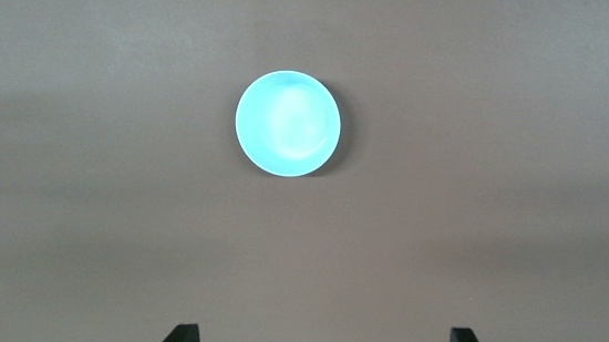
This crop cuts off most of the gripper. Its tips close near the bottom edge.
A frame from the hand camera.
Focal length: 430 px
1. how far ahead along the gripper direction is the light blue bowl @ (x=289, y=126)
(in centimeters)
37.5 centimeters more.
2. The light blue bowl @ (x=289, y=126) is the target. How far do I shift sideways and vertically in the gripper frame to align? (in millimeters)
You'd move 69 millimeters to the left and 84 millimeters up.
